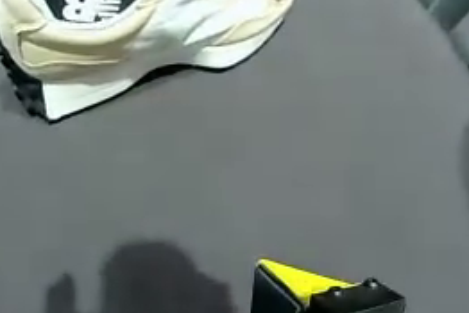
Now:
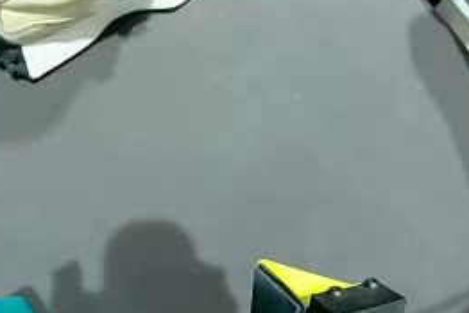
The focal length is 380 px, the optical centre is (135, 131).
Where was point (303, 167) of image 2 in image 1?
[324, 274]
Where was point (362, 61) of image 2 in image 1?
[412, 161]
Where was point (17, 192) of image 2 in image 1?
[8, 240]
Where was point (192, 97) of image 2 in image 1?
[222, 175]
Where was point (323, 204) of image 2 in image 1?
hidden
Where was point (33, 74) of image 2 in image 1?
[51, 113]
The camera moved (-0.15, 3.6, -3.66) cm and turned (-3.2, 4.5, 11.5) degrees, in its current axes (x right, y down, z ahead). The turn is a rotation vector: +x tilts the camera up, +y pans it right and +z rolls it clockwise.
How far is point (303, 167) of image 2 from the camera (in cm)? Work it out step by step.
Match in image 1: (324, 274)
Lens distortion: too large to triangulate
Depth ≈ 30.9 cm
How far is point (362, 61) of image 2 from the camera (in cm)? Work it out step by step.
Match in image 1: (412, 161)
Lens distortion: too large to triangulate
Depth ≈ 35.5 cm
